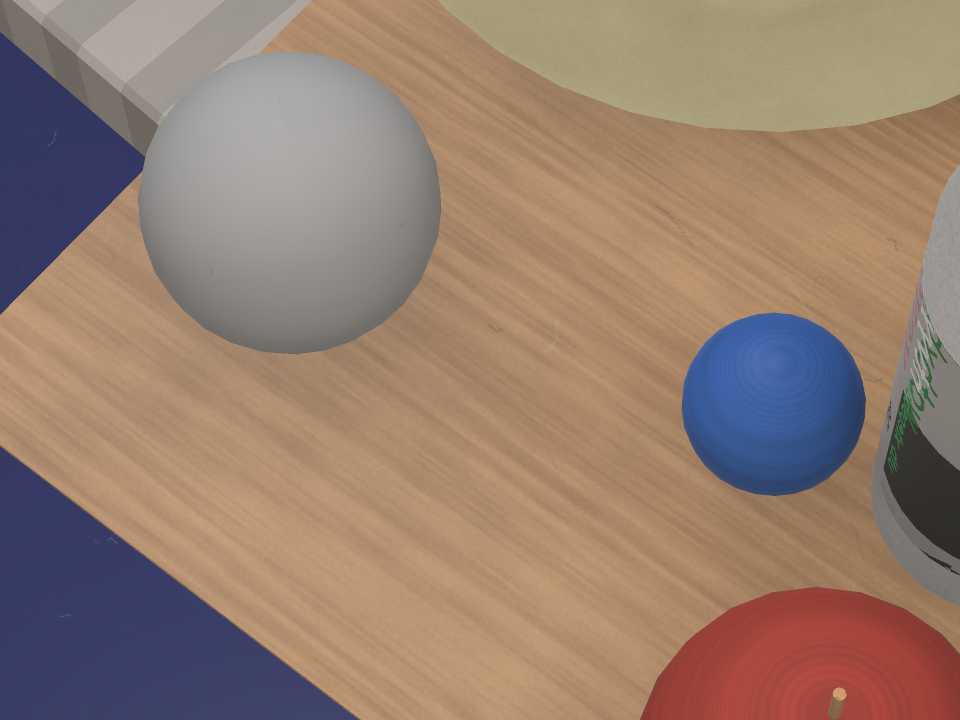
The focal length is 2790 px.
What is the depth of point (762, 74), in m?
0.654
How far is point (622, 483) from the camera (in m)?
0.619
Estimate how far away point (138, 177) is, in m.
0.659
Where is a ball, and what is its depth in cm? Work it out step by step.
Pixel: (289, 202)
Edge pixels: (270, 53), (308, 352)
Apparent size = sqrt((308 - 270)^2 + (352 - 53)^2) = 301 px
True size ≈ 6.5 cm
Distance from the camera = focal length * true size / apparent size = 2790 * 6.5 / 301 = 60.2 cm
